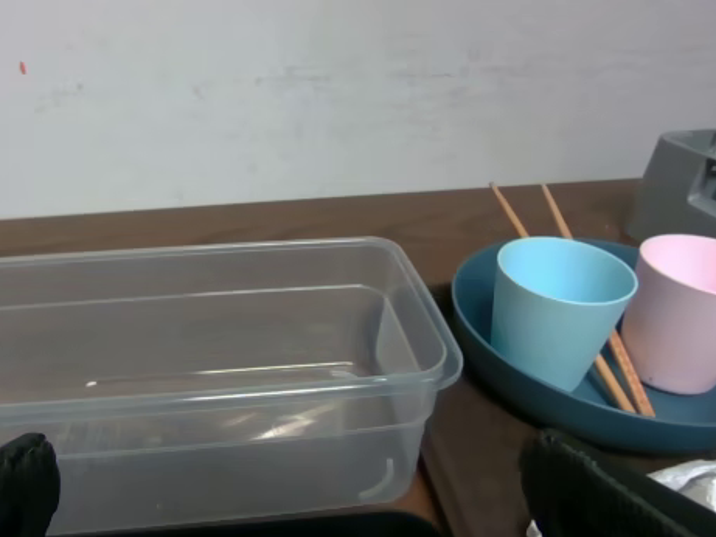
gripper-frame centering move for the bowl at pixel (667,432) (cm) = 19.4 right and 10.9 down
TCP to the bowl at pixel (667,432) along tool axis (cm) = 12.4
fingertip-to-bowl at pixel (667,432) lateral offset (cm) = 19.4 right
